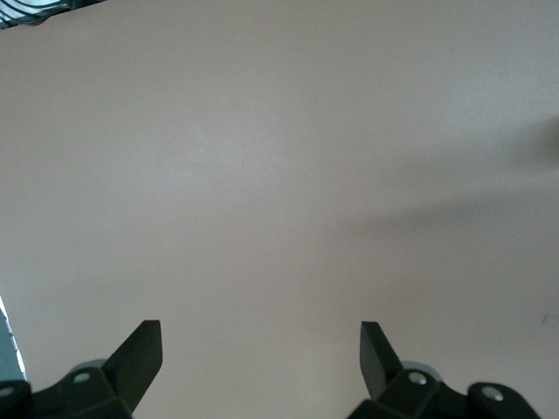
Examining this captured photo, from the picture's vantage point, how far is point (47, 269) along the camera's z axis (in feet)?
2.231

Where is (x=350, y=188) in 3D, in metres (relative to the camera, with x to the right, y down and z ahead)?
(0.119, -0.044, 0.590)

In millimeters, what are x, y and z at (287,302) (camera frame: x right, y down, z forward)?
(10, 167, 634)

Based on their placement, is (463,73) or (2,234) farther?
(2,234)

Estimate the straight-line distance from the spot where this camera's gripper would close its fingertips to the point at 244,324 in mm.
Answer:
513

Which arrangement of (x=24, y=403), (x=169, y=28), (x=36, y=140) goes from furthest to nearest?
(x=36, y=140), (x=169, y=28), (x=24, y=403)

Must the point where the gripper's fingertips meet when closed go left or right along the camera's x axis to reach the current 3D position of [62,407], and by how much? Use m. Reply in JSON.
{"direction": "left", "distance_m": 0.053}

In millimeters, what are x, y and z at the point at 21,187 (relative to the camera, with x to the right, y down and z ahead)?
(-513, -51, 659)

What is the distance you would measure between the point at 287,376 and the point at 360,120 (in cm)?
49.9

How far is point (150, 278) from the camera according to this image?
65.8 centimetres

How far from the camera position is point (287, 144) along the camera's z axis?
1.938ft

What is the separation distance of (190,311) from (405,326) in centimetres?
40.6

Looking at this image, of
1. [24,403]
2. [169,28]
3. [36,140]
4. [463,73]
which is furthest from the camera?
[36,140]

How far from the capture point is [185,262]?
0.645m

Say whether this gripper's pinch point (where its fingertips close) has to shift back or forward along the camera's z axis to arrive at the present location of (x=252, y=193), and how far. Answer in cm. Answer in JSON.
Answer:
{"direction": "forward", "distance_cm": 44.6}

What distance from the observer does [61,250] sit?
0.670 metres

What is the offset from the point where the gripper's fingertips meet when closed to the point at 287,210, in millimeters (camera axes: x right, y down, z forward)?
(20, -67, 444)

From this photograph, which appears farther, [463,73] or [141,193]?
[141,193]

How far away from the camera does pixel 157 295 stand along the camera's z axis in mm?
662

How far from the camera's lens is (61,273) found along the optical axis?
0.678 meters

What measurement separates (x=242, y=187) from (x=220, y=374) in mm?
379

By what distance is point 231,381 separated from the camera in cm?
67.2

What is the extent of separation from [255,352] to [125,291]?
0.284 m

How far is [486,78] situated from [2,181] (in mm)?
903

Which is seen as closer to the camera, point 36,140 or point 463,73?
point 463,73

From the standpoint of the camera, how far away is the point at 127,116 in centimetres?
61.5

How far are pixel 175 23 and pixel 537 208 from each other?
69.2 centimetres
